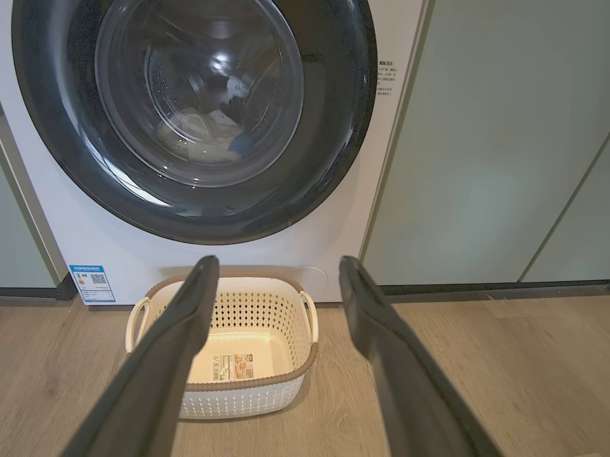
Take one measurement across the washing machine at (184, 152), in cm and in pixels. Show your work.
Real span ~ 59.9 cm
Endpoints: (19, 152), (386, 152)
Span in the image = 386 - 19 = 367 px
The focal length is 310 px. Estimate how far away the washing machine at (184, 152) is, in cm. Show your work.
Depth = focal length * real span / span in the image = 310 * 59.9 / 367 = 50.6 cm
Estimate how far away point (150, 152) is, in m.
0.519
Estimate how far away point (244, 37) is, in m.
0.423
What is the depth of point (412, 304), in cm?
78.8
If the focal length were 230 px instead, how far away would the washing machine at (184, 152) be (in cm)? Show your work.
Depth = focal length * real span / span in the image = 230 * 59.9 / 367 = 37.5 cm
